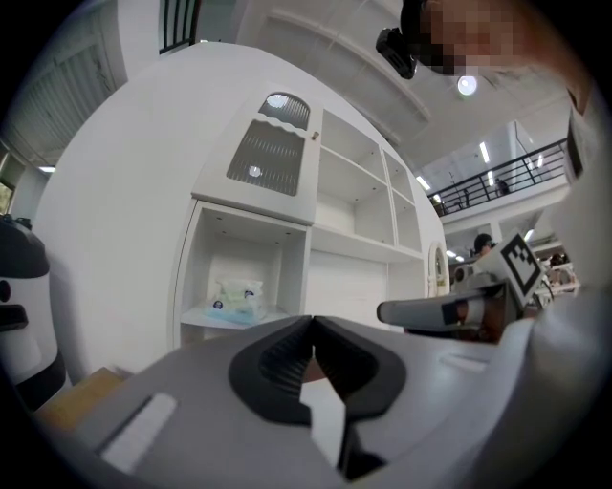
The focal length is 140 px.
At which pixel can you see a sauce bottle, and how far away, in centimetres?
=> I can't see the sauce bottle here.
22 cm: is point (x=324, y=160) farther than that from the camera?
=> yes
